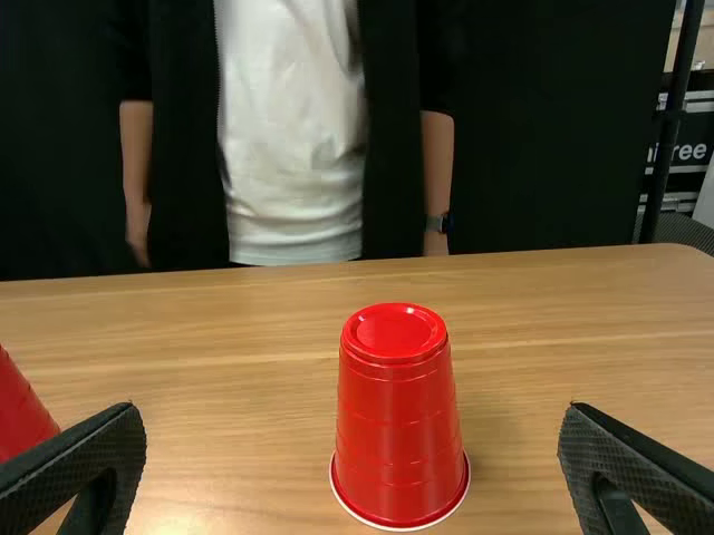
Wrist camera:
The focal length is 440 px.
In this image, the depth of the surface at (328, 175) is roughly 25.5 inches.
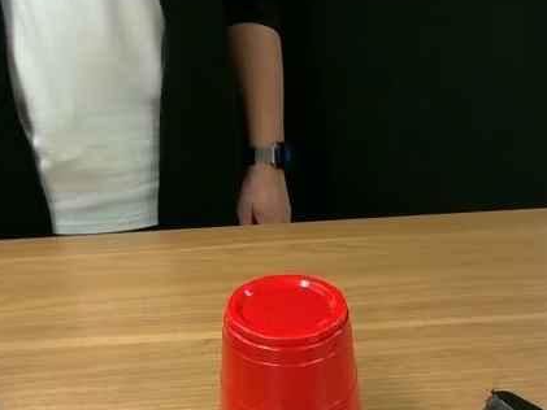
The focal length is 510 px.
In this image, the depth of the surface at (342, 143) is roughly 33.7 inches.
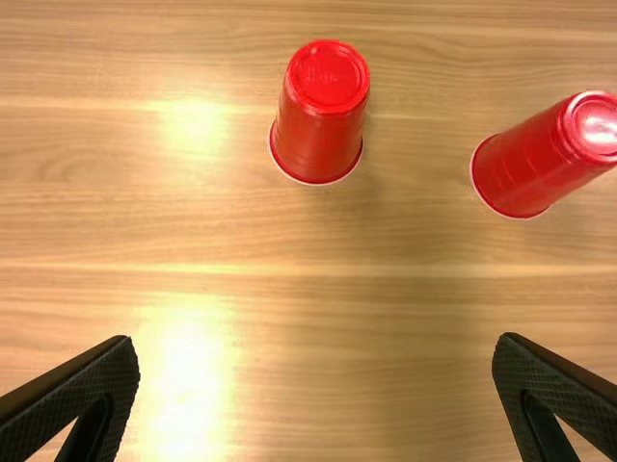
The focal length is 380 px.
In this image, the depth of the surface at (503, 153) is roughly 13.7 inches.
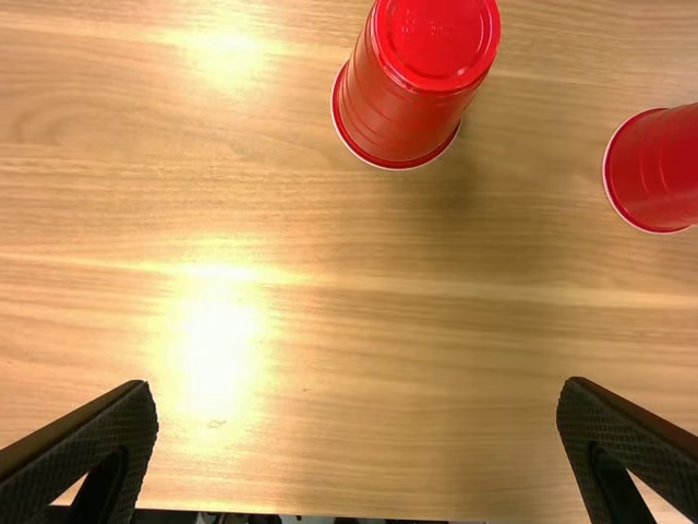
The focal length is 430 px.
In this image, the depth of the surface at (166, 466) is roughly 12.3 inches.
